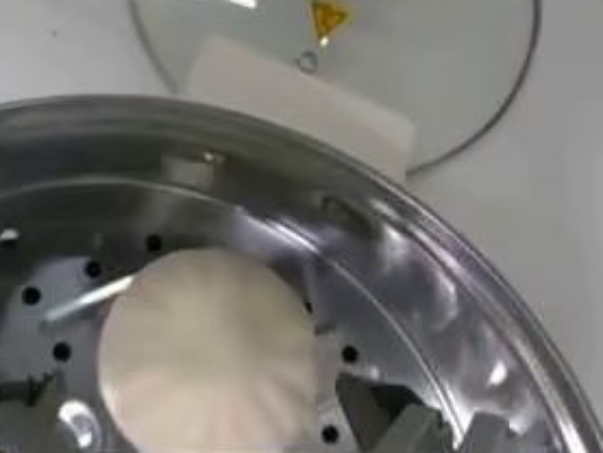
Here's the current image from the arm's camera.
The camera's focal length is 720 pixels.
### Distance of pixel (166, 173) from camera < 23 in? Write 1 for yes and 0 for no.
1

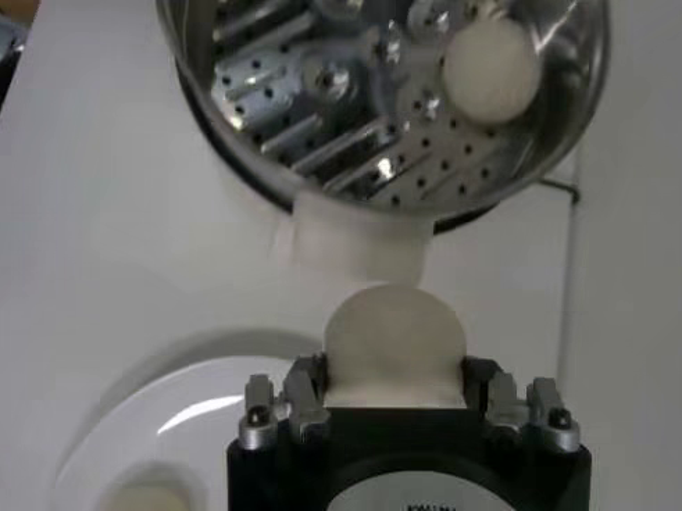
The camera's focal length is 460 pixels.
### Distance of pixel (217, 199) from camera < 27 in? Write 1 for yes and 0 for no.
1

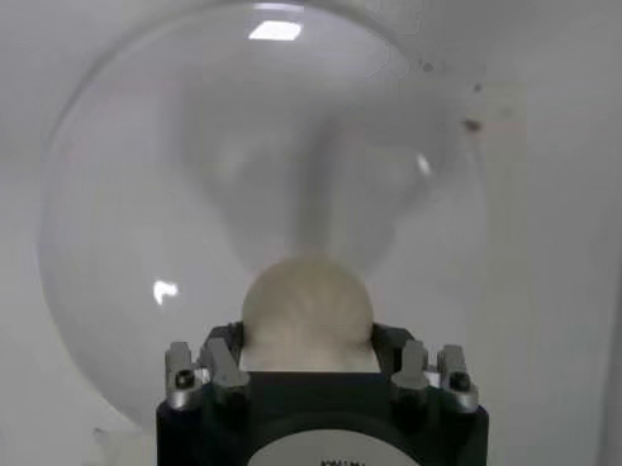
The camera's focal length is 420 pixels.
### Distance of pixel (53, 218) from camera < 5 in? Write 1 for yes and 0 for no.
0

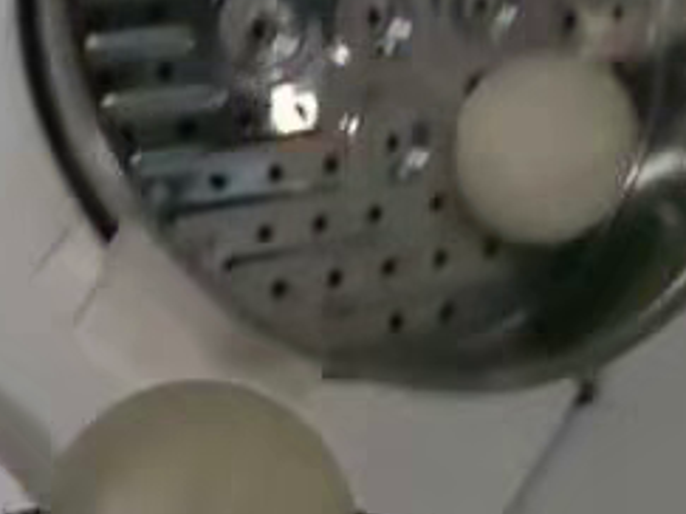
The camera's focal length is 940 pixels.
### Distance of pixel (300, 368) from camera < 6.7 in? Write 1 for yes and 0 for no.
0

